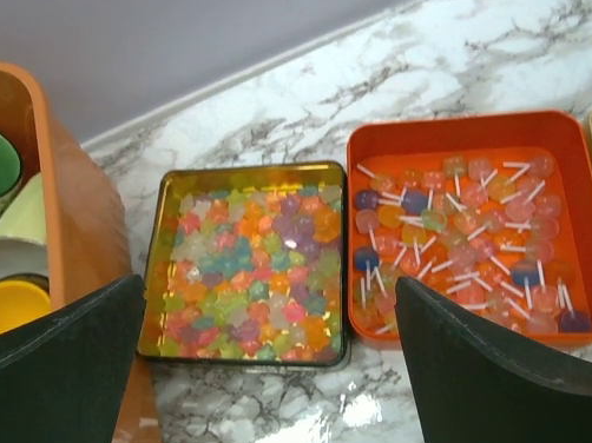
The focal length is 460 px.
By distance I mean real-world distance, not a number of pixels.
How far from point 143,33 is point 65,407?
428mm

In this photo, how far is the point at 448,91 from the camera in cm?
46.9

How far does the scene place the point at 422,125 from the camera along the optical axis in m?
0.40

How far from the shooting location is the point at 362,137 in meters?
0.41

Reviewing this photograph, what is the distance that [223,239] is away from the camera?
43.4cm

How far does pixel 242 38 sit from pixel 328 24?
101mm

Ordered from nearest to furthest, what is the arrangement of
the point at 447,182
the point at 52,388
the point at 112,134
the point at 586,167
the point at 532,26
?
the point at 52,388 → the point at 586,167 → the point at 447,182 → the point at 532,26 → the point at 112,134

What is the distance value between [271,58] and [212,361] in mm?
346

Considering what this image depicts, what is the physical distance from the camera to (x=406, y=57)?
0.49m

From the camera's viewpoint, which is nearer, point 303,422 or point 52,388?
point 52,388

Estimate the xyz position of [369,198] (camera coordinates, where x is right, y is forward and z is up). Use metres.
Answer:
(0.067, 0.427, 0.021)

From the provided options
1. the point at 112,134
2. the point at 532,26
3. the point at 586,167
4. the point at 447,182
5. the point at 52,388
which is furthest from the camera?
the point at 112,134

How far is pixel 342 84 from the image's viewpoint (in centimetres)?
49.7

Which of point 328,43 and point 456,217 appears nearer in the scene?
point 456,217

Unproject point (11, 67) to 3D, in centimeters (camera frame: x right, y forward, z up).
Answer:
(-22.0, 34.9, 11.9)

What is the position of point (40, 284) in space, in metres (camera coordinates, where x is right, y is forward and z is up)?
(-0.196, 0.347, -0.049)

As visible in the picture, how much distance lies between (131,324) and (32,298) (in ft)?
0.86

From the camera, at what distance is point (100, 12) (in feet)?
1.36

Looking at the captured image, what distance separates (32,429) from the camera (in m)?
0.08

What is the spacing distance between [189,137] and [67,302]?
0.914ft

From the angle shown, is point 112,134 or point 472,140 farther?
point 112,134

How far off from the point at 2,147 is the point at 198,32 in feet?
0.71

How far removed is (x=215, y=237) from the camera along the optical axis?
436 mm
